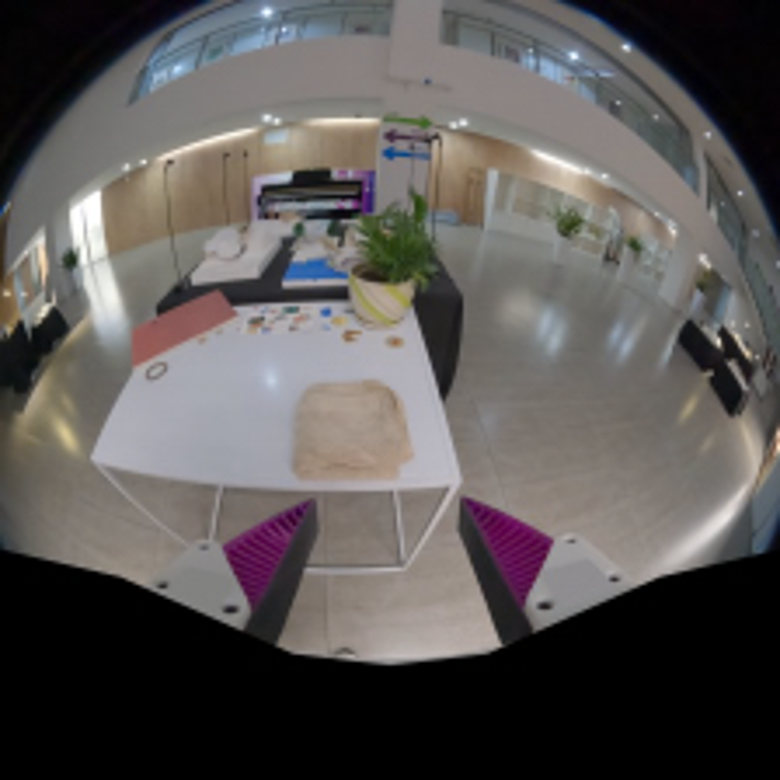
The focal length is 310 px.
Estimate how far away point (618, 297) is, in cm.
379.0
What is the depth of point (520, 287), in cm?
324.8
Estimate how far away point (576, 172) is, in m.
4.210
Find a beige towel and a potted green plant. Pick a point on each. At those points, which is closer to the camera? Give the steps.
Beige towel: pixel (360, 430), depth ≈ 54.7 cm
Potted green plant: pixel (395, 248), depth ≈ 66.8 cm
Depths: 54.7 < 66.8
Closer to the camera: beige towel
